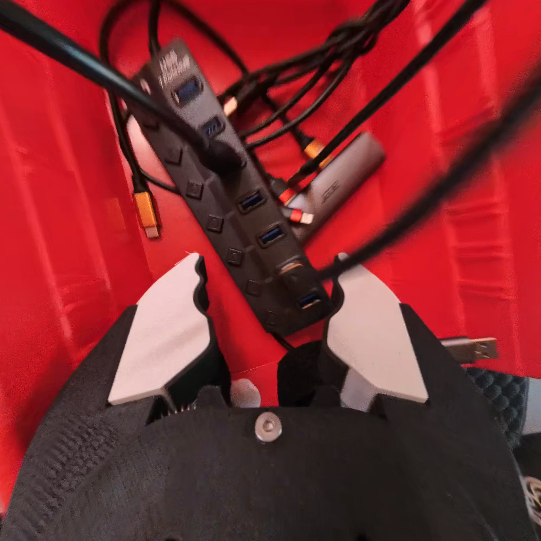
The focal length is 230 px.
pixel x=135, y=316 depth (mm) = 83
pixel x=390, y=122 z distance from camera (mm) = 165
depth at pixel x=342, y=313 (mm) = 84
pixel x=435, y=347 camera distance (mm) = 71
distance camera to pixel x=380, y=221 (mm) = 189
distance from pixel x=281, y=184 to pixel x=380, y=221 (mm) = 92
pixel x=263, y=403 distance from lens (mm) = 168
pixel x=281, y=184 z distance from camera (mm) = 158
